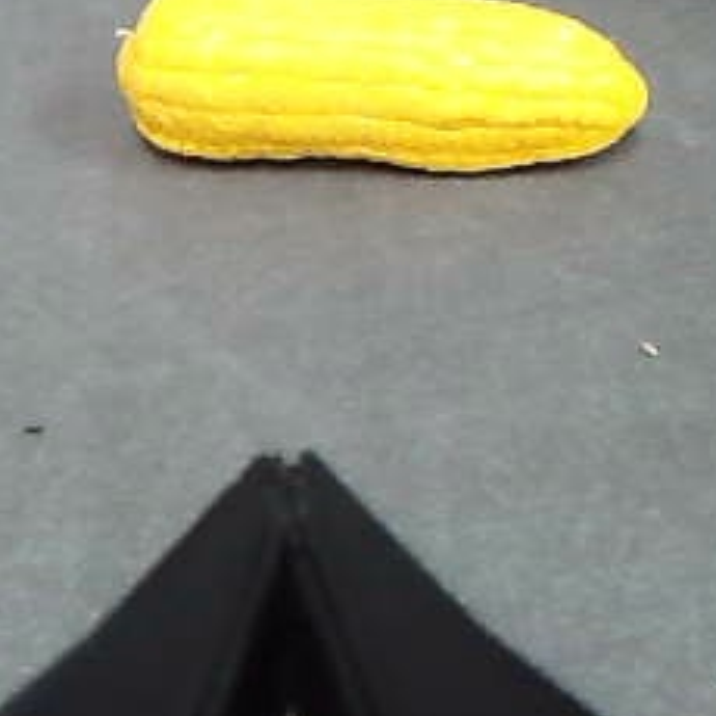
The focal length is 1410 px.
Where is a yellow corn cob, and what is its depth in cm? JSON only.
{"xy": [238, 66], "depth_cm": 35.7}
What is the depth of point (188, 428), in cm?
30.0
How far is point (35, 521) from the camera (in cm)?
28.2
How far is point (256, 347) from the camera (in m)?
0.320
